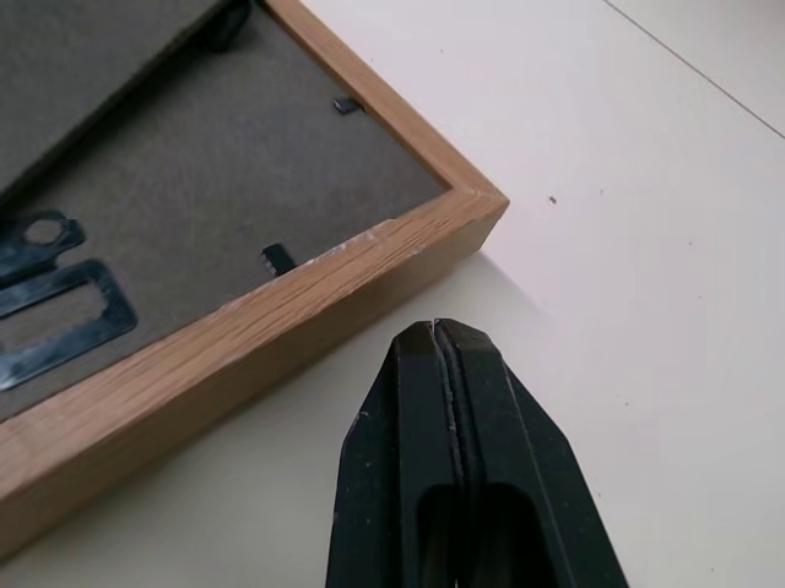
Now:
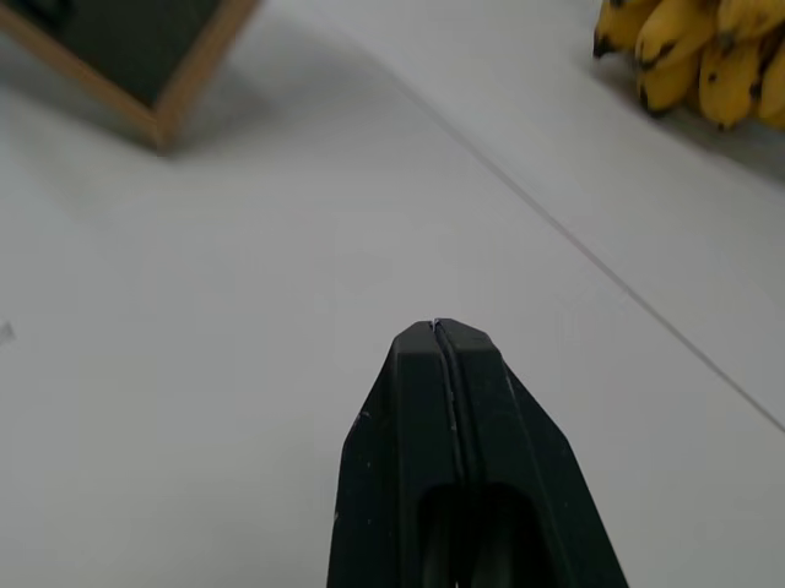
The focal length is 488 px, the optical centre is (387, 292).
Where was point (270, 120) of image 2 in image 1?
out of view
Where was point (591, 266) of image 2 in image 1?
[729, 93]
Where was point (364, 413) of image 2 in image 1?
on the gripper
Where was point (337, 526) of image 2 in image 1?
on the gripper
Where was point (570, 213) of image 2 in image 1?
[699, 42]
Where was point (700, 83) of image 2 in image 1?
out of view
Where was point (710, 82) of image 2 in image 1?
out of view
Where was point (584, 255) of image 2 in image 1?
[719, 82]
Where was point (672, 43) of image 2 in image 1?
out of view
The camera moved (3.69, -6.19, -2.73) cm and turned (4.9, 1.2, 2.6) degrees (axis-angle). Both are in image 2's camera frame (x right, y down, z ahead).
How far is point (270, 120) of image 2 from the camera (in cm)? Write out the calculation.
Same point in image 1: out of view, so can't triangulate
Depth by eye ≈ 25.3 cm
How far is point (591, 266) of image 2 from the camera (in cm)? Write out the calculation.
Same point in image 1: (729, 93)
Lens distortion: small
With the camera's turn undone = (729, 93) rotated by (-4.9, -1.2, -2.6) degrees = (696, 128)
Disparity in y = 128 − 266 = -138 px
Pixels from centre = 128 − 292 = -164 px
Depth = (focal length × move down − pixels from centre × move ahead) ÷ disparity = (488 × (-6.19) − (-164) × (-2.73)) ÷ (-138) = (-3020.72 − 447.72) ÷ (-138) = -3468.44 ÷ (-138) = 25.1 cm
